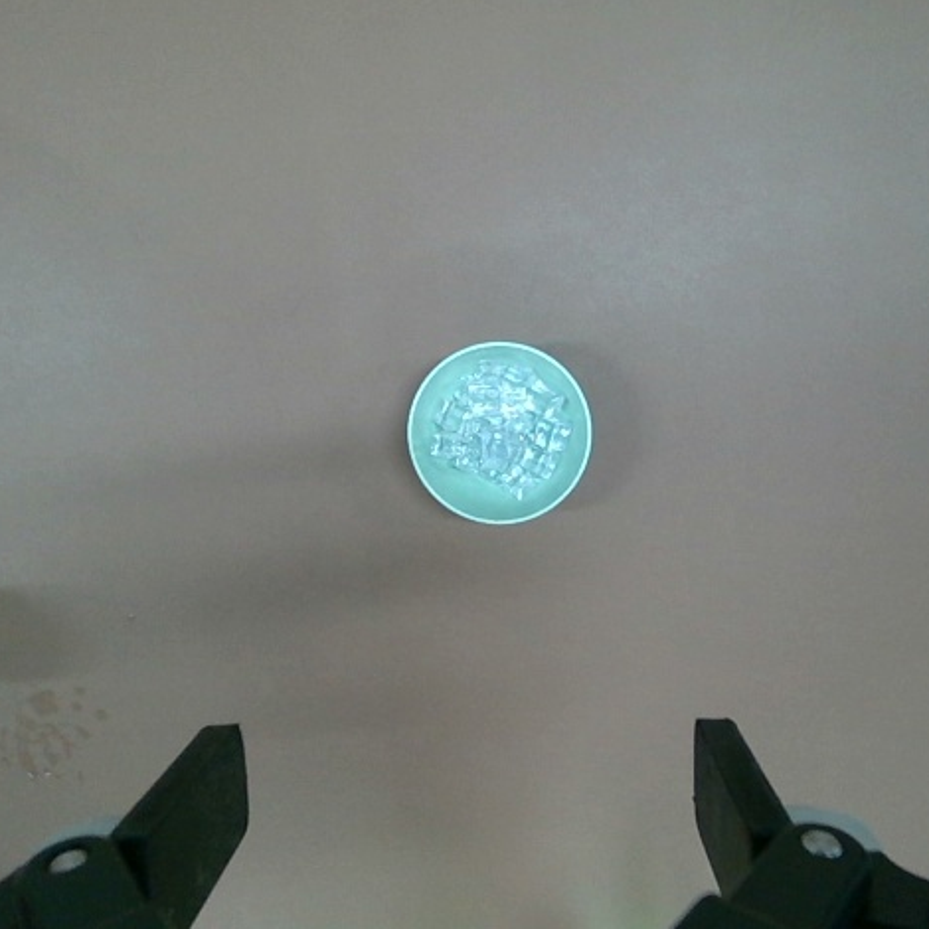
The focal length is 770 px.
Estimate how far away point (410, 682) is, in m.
0.644
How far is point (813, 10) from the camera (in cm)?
55.6
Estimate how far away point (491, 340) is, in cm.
59.8
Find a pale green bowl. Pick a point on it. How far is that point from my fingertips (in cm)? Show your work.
Where the fingertips would meet: pixel (470, 736), depth ≈ 16.4 cm
Pale green bowl: pixel (469, 495), depth ≈ 58.9 cm
Forward = object depth − fingertip depth = 58.9 − 16.4 = 42.5 cm
Right of the fingertips ≈ -2.8 cm
Down from the fingertips ≈ -3.1 cm
Straight-line distance = √(forward² + right² + down²) = √(42.5² + (-2.8)² + (-3.1)²) = 42.7 cm
